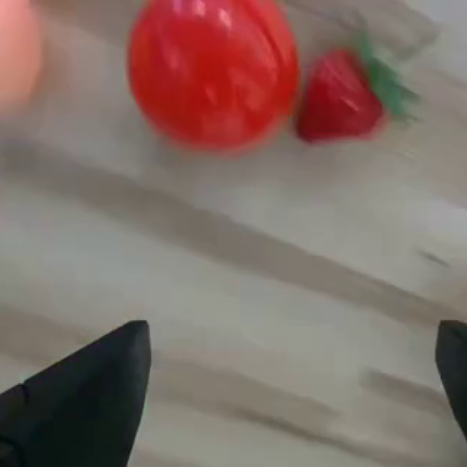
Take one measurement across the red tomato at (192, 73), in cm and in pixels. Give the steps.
Physical size ≈ 5.2 cm
Edges: (128, 73), (297, 73)
Apparent size = 297 − 128 = 169 px
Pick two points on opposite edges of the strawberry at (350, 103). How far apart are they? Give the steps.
Physical size ≈ 3.1 cm
Edges: (325, 54), (367, 136)
Apparent size = √((367 − 325)² + (136 − 54)²) = 92 px
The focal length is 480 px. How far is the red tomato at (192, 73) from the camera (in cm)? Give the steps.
Distance from the camera = focal length × physical size / apparent size = 480 × 5.2 / 169 = 14.8 cm
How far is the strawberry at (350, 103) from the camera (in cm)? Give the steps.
Distance from the camera = focal length × physical size / apparent size = 480 × 3.1 / 92 = 16.2 cm
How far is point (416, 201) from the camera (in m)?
0.205
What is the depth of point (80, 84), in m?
0.175
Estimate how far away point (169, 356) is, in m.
0.224
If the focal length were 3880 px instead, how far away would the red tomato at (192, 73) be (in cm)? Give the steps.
Distance from the camera = focal length × physical size / apparent size = 3880 × 5.2 / 169 = 119.4 cm
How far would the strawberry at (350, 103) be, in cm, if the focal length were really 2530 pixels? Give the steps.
Distance from the camera = focal length × physical size / apparent size = 2530 × 3.1 / 92 = 85.2 cm
